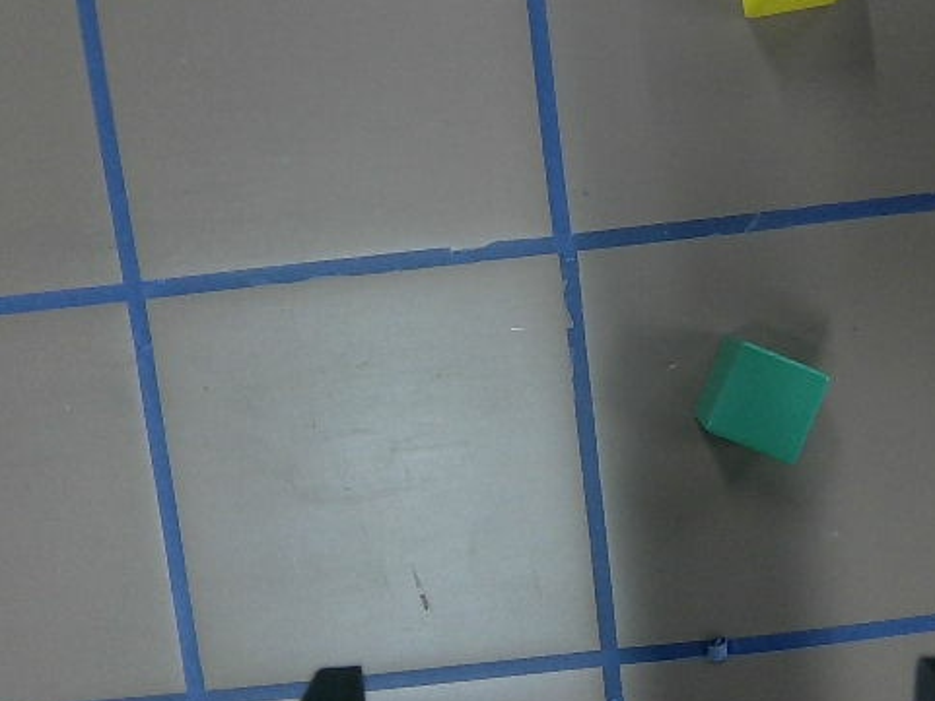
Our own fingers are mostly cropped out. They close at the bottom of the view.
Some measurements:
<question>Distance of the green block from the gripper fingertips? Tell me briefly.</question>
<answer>Looks like 303 mm.</answer>
